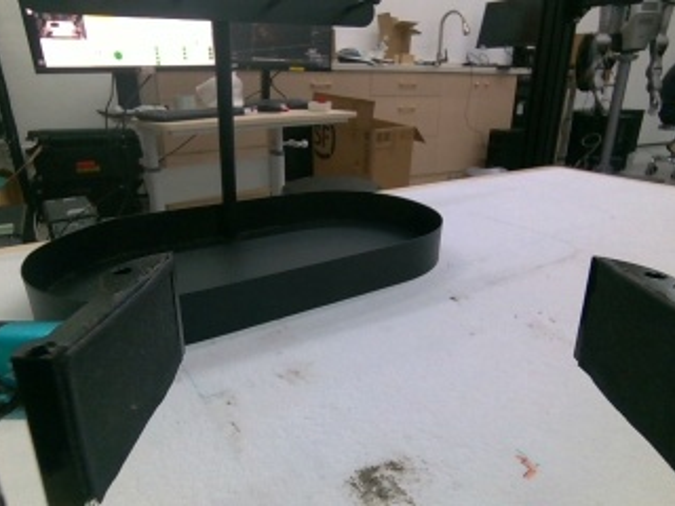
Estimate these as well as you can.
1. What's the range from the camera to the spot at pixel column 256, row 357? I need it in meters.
0.23 m
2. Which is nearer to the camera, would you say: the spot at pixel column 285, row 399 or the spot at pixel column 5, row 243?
the spot at pixel column 285, row 399
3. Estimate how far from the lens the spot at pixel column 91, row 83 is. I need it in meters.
2.68 m
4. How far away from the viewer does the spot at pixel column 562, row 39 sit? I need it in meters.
1.41 m
